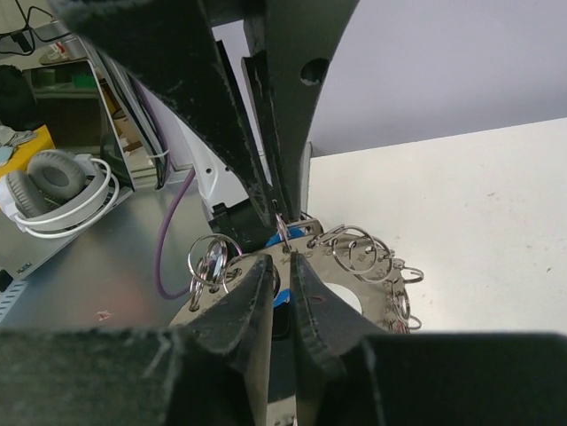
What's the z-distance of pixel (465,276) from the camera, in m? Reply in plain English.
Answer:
The range from the camera to pixel (465,276) is 0.423 meters.
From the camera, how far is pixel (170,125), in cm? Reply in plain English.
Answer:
The range from the camera to pixel (170,125) is 72.4 centimeters.
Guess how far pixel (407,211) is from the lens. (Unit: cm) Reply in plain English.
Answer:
The range from the camera to pixel (407,211) is 52.5 centimeters.
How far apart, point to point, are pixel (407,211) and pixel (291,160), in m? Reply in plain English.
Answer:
The direct distance between pixel (407,211) and pixel (291,160) works out to 0.434 meters.
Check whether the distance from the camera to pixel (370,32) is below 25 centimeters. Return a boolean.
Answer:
False
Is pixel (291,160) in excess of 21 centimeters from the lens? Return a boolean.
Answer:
False
